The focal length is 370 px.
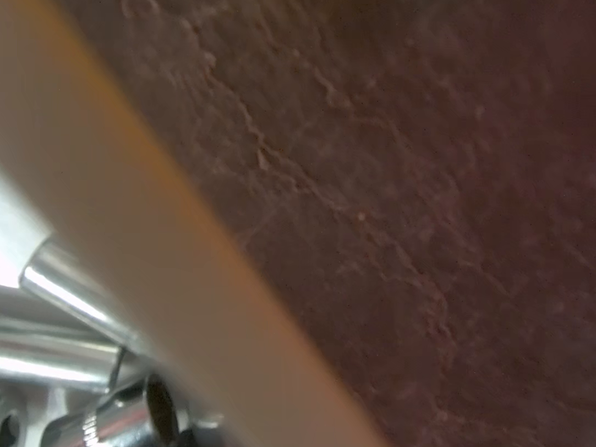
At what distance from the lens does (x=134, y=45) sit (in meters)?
0.070

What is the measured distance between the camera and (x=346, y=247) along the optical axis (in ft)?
0.300

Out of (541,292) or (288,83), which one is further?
(541,292)

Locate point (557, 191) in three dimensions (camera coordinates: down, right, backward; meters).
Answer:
(-0.007, 0.063, -0.105)

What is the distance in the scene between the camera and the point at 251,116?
0.079m

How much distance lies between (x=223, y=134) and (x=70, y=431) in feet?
0.223

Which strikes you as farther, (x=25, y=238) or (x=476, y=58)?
(x=476, y=58)

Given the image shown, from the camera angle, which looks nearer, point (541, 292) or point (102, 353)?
point (102, 353)

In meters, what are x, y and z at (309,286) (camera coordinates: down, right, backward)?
(0.014, 0.002, -0.091)

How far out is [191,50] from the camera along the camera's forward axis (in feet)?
0.241

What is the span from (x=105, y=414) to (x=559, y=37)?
0.127 metres

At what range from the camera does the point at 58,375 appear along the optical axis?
74 millimetres

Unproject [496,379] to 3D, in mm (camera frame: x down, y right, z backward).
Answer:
(41, 54, -112)

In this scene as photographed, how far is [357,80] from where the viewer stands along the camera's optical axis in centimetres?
8.4

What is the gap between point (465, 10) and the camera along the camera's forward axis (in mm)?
87

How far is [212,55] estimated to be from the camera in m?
0.075

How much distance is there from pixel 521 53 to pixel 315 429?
96mm

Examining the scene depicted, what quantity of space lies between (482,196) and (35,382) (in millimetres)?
113

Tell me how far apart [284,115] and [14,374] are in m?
0.080

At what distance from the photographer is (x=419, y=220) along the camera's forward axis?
9.5cm

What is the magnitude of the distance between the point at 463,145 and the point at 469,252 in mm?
25
